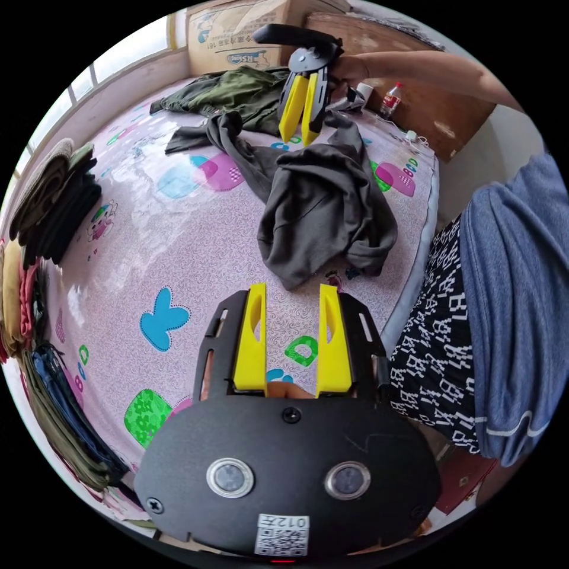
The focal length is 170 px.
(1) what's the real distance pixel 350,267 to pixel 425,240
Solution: 26.9 centimeters.
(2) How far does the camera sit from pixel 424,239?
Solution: 34.6 centimeters.
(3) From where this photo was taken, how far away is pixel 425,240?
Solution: 34.6 centimeters.
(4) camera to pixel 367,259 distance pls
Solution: 26.6 centimeters.
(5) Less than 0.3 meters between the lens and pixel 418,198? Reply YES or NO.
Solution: NO.
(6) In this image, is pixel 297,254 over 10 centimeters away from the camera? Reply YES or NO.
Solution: YES.
